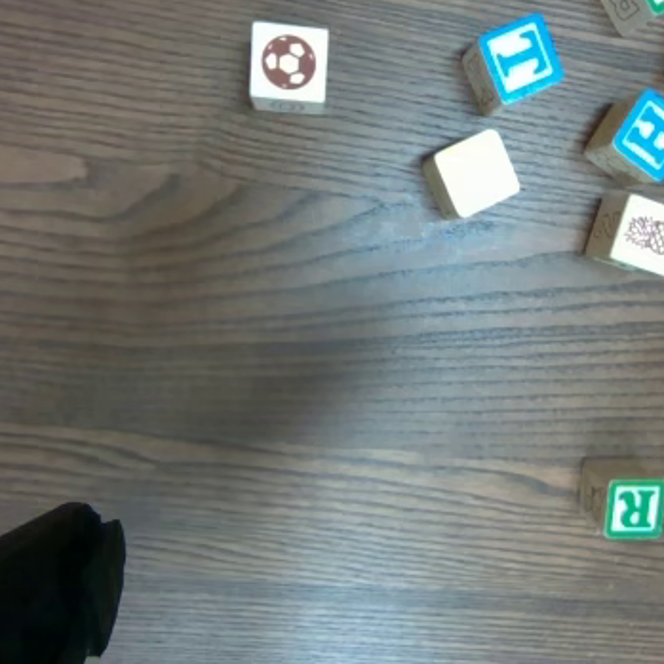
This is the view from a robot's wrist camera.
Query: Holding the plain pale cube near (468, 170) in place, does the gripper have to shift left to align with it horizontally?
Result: Nope.
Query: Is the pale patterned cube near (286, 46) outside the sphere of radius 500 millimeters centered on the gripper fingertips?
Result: Nope.
